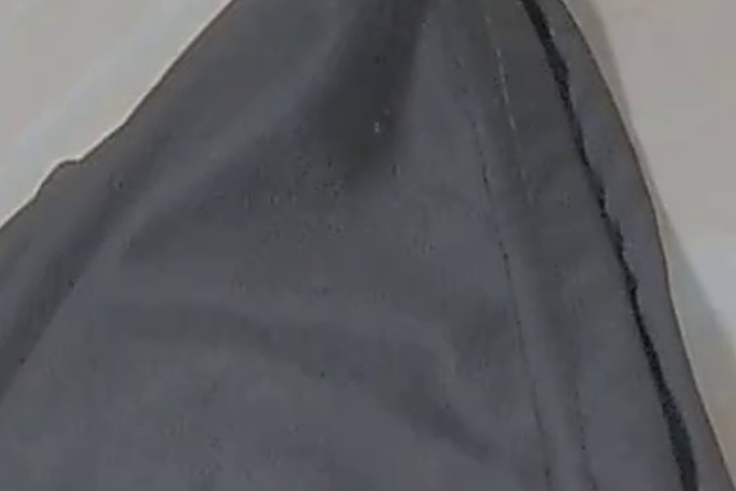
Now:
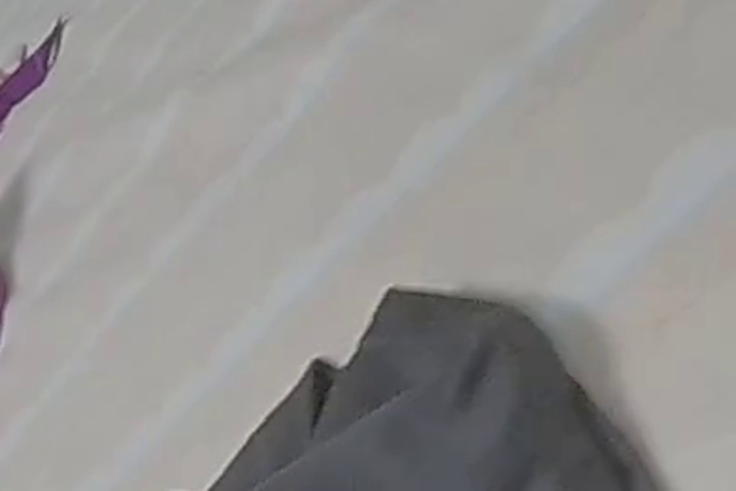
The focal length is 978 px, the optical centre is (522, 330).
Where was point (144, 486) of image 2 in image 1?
[32, 168]
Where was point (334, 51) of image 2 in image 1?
out of view
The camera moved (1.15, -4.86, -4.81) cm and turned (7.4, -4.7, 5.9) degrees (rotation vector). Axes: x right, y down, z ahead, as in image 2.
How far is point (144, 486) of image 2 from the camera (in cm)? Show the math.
In image 1: (32, 168)
Lens distortion: too large to triangulate
Estimated depth ~ 31.2 cm
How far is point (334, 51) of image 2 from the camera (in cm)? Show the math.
In image 1: out of view, so can't triangulate
Estimated depth ~ 33.5 cm
